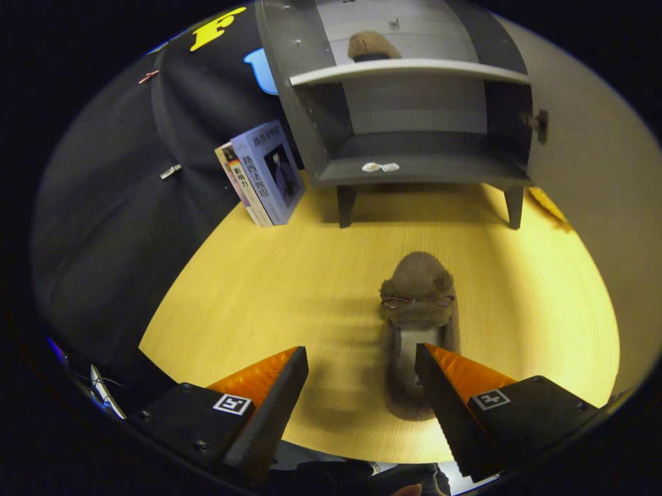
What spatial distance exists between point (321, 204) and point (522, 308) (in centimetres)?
48.2

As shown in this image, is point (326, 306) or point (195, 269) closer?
point (326, 306)

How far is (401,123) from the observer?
0.471m

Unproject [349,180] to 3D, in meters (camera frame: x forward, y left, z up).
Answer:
(0.350, -0.028, 0.125)

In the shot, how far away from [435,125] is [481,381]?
1.954 feet

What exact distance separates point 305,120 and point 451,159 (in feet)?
0.834

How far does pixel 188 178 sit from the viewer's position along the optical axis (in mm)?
725

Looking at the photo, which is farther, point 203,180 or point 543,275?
point 203,180

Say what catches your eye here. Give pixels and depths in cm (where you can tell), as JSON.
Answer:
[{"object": "yellow wood-grain bench", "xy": [259, 296], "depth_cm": 38.2}, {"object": "grey shoe cabinet", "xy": [411, 117], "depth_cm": 44.8}, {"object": "pale door", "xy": [597, 172]}, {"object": "brown fuzzy slipper", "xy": [418, 324], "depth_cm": 21.6}]

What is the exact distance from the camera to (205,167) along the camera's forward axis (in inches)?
28.55

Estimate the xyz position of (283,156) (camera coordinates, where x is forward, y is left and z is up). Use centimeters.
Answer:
(48.7, 11.7, 24.6)

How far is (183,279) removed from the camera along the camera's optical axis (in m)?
0.496

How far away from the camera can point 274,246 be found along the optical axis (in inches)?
18.66

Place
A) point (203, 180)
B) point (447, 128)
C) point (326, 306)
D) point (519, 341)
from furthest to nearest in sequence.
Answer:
point (203, 180)
point (447, 128)
point (326, 306)
point (519, 341)

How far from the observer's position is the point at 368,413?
193 millimetres

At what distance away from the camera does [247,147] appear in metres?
0.371

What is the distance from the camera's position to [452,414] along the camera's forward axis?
66 mm

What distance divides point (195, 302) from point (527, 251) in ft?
2.169
